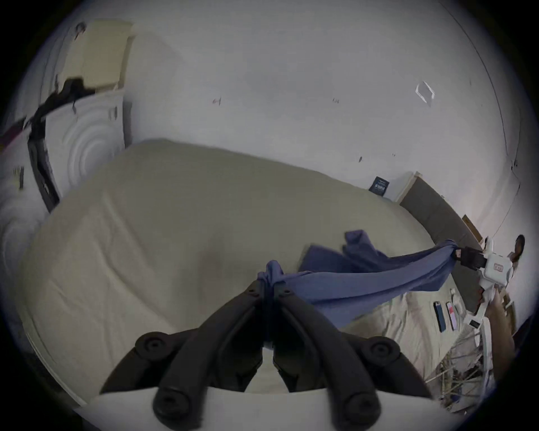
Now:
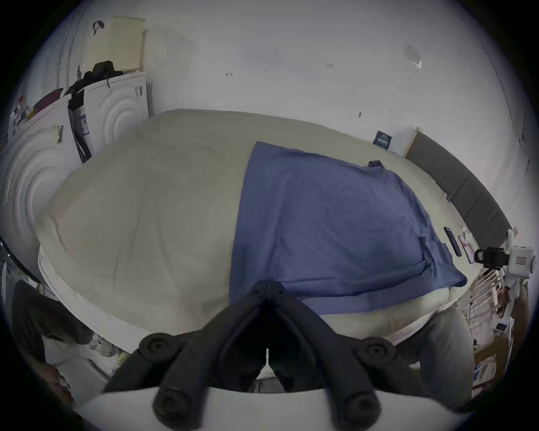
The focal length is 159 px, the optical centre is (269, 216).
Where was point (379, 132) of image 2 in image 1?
[377, 178]
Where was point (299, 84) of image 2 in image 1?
[298, 122]
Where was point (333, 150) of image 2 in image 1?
[332, 227]
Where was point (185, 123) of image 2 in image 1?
[155, 173]
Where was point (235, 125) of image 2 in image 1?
[215, 184]
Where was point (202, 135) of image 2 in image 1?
[169, 209]
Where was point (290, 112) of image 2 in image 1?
[284, 154]
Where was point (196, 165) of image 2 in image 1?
[159, 288]
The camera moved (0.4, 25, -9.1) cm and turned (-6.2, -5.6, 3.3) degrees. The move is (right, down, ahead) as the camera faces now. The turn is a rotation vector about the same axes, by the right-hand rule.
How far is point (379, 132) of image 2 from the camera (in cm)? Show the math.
Same point in image 1: (377, 178)
Lens distortion: too large to triangulate
Depth: about 101.9 cm
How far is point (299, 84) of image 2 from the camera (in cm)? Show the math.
Same point in image 1: (298, 122)
Lens distortion: too large to triangulate
Depth: about 82.7 cm
